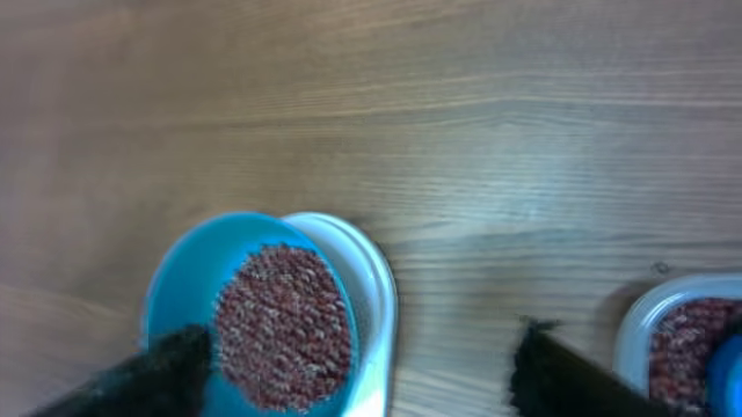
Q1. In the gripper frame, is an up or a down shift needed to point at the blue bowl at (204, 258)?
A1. Down

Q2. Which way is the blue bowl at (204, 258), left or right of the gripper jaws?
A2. Left

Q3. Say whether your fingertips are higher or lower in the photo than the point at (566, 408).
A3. Higher

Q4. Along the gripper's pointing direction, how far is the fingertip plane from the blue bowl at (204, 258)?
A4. 174 mm

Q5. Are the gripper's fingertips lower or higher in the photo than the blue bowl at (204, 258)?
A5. Lower

